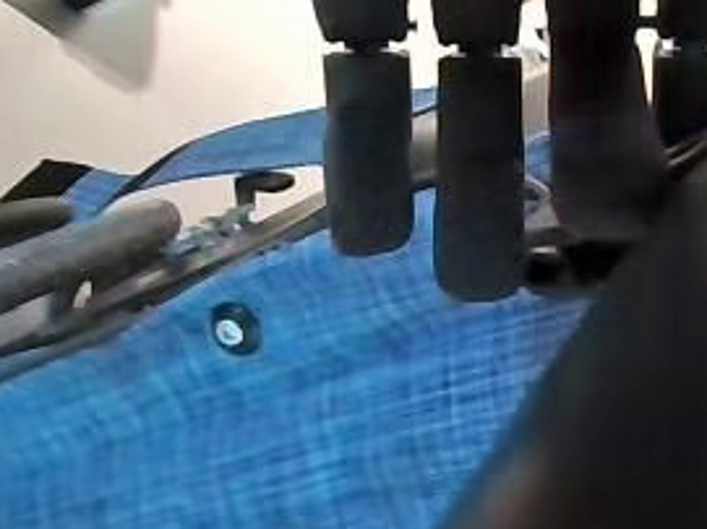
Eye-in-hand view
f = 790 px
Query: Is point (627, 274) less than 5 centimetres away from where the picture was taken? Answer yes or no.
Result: No
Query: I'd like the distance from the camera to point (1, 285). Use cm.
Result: 24.7 centimetres
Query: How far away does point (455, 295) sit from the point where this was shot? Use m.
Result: 0.124 metres
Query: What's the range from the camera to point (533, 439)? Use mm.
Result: 57 millimetres
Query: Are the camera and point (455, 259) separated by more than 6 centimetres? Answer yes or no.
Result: Yes
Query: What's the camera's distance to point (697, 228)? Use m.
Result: 0.066 metres
